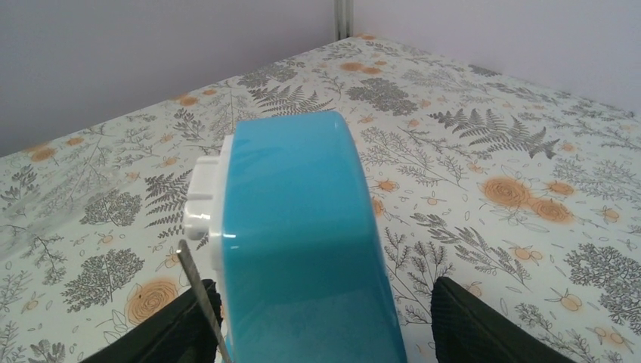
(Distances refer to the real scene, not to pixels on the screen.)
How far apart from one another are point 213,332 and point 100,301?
0.770 ft

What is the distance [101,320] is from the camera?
0.816 feet

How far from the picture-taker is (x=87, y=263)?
291 millimetres

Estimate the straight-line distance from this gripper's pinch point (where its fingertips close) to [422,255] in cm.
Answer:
20.2

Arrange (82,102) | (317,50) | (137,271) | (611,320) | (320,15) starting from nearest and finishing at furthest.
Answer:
(611,320) < (137,271) < (82,102) < (317,50) < (320,15)

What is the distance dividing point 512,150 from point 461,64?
0.254m

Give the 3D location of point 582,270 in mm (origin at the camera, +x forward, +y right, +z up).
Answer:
(257, 209, -69)

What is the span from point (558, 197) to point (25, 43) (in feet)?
2.207

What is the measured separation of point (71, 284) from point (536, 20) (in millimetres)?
642

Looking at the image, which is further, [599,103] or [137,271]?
[599,103]

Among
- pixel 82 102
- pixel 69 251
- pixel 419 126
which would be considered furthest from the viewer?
pixel 82 102

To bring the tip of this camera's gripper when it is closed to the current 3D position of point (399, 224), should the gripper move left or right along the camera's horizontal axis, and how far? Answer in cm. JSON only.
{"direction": "right", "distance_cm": 7.1}

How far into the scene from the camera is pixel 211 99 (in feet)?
1.704

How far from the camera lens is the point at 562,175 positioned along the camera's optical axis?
34.2cm

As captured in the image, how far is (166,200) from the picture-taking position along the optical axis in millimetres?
347

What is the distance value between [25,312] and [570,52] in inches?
26.71

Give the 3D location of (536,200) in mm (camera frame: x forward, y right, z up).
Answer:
(316, 210, -16)

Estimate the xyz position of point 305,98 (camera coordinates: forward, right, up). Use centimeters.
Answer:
(50.2, -2.5, 13.2)

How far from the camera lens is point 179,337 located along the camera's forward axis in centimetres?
7.1

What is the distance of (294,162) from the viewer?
0.060 meters

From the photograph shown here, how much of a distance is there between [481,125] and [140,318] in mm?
429

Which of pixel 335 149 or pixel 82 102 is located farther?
pixel 82 102

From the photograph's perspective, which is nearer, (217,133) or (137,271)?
(137,271)

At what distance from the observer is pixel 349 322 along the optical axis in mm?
61

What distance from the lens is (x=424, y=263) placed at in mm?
271

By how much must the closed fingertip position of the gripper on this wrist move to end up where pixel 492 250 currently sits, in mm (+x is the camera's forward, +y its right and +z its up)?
(181, 144, -23)

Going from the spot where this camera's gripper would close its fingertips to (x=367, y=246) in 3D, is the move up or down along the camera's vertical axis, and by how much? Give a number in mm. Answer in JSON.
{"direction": "up", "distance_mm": 24}
